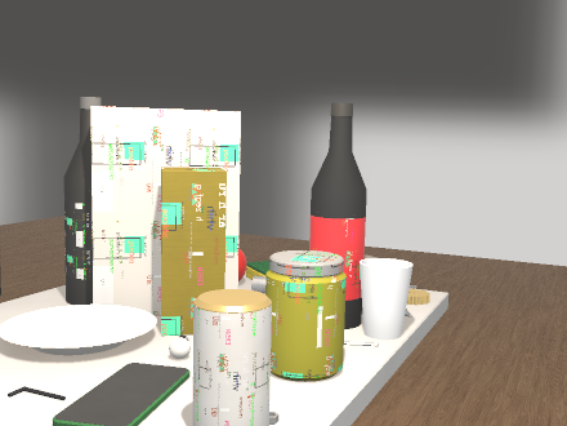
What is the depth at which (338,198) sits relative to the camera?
870mm

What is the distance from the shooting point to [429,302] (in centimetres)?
104.3

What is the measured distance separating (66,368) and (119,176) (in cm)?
28.0

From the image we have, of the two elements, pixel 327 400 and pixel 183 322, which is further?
pixel 183 322

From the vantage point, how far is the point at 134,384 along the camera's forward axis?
0.671m

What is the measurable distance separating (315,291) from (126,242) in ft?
1.124

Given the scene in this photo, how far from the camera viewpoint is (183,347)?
759mm

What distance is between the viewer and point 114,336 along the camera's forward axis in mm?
834

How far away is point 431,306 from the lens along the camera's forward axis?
1020mm

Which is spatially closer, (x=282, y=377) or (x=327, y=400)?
(x=327, y=400)

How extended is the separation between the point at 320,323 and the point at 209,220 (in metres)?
0.225

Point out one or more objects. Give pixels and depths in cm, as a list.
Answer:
- can [231, 367]: 54.2 cm
- box [137, 192]: 91.6 cm
- bottle [340, 209]: 87.1 cm
- plate [77, 328]: 86.3 cm

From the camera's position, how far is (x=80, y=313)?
35.35 inches

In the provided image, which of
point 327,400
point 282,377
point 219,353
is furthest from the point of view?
point 282,377

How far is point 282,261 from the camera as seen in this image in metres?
0.699

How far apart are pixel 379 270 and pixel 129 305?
353mm

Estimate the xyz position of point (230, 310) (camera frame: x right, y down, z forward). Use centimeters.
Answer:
(-4.3, 7.8, 53.7)

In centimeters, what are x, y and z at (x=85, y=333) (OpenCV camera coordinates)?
(-24.6, 15.1, 84.3)
